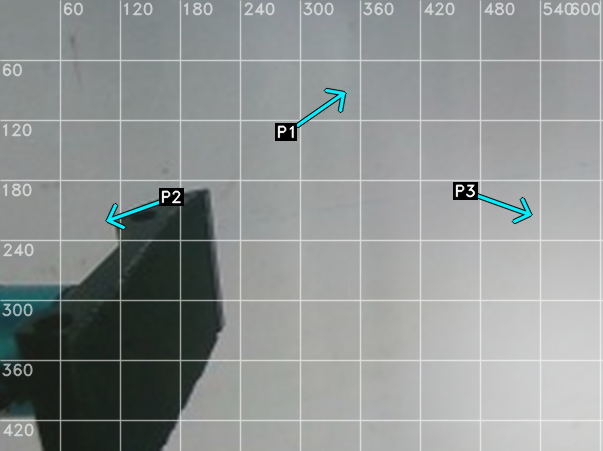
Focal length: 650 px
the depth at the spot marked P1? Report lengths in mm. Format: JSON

{"answer_mm": 210}

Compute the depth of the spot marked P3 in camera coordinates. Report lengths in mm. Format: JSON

{"answer_mm": 221}

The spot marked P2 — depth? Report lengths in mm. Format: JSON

{"answer_mm": 218}

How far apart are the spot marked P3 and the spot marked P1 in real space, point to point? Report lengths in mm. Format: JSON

{"answer_mm": 79}

